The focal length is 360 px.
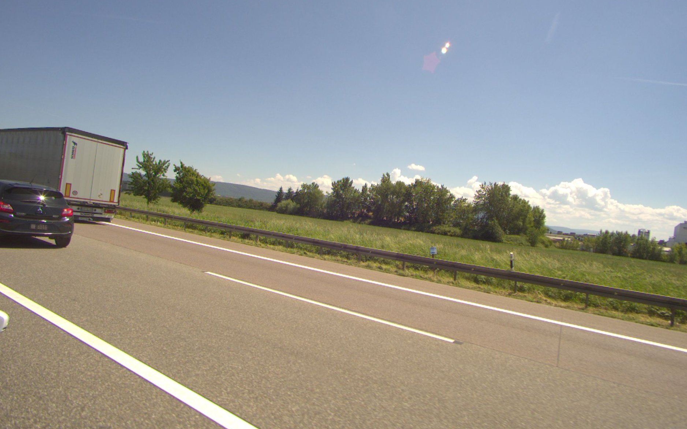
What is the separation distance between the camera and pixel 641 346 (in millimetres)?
6672

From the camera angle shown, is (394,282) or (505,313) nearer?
(505,313)

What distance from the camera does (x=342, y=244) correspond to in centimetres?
1804

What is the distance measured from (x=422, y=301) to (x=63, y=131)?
16751 millimetres

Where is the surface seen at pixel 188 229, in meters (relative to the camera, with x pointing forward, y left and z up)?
(21.73, 9.30, -0.88)

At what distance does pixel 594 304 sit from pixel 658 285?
2.51 metres

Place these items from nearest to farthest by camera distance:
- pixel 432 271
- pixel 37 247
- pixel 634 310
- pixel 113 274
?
pixel 113 274
pixel 37 247
pixel 634 310
pixel 432 271

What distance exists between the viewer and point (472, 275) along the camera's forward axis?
46.9ft

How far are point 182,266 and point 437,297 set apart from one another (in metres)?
6.47

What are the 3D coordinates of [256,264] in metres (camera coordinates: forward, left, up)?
(10.92, 2.65, -1.47)

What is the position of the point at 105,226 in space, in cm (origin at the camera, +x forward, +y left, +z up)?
(1706, 1117, -55)

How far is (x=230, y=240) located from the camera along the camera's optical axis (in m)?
18.0

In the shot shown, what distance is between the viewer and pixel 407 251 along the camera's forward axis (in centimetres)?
1659

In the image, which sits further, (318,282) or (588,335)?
(318,282)

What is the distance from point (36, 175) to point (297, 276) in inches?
603

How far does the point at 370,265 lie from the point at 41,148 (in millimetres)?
16080

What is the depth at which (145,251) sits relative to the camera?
10709 mm

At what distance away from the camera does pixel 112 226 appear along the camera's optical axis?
17.2m

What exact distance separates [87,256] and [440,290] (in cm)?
917

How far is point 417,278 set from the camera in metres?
12.8

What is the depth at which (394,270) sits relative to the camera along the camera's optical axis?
46.2ft

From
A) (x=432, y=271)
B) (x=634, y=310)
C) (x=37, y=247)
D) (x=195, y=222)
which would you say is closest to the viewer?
(x=37, y=247)

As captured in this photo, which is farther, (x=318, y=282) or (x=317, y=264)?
(x=317, y=264)
